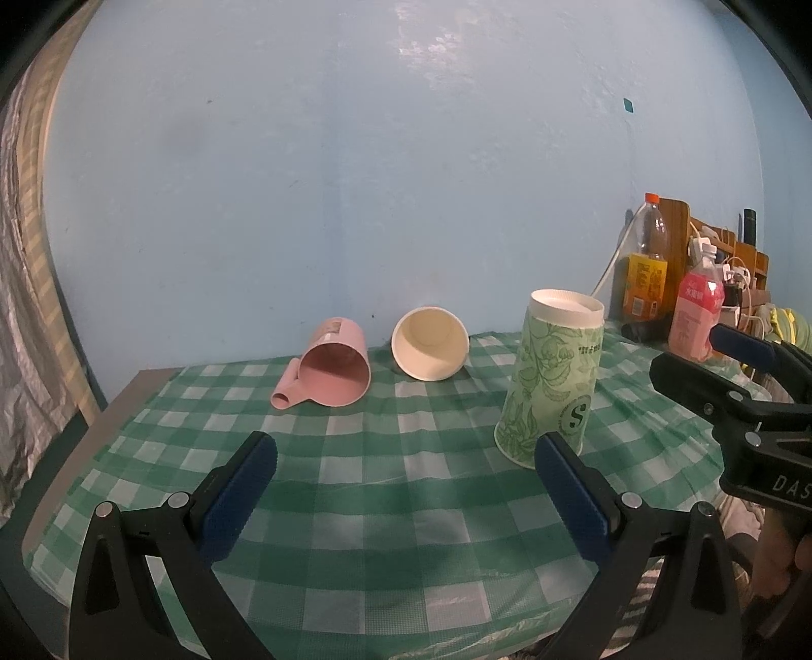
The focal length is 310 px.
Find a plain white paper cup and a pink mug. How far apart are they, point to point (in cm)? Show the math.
Plain white paper cup: pixel (431, 343), depth ≈ 39.2 cm
Pink mug: pixel (330, 368), depth ≈ 37.7 cm
Offset in the image plane ≈ 12.9 cm
Depth offset = 39.2 − 37.7 = 1.5 cm
Distance = √(offset in the image plane² + depth offset²) = √(12.9² + 1.5²) = 13.0 cm
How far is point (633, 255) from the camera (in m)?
0.459
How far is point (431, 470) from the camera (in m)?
0.234
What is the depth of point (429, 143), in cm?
36.0
